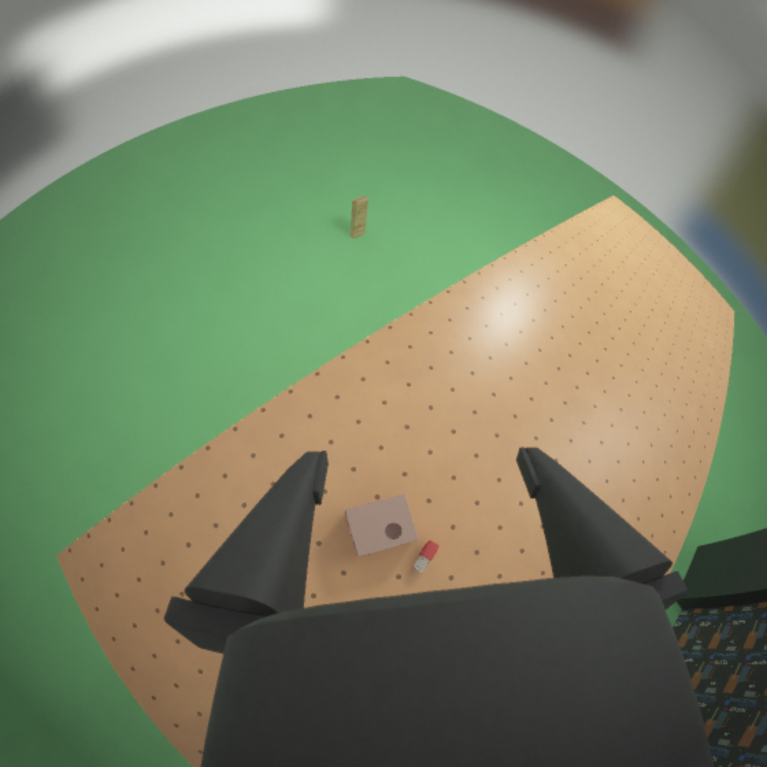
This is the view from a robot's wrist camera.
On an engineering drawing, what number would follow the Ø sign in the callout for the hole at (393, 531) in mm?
17
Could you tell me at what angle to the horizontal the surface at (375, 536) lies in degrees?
0
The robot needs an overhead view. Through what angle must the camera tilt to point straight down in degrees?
29
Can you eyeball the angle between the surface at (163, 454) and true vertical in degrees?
90
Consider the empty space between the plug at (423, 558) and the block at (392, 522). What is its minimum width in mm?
12
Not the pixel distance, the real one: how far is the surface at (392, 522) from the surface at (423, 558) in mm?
54
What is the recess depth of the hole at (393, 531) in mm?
9
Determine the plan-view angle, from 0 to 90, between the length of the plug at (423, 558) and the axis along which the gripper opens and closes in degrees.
57
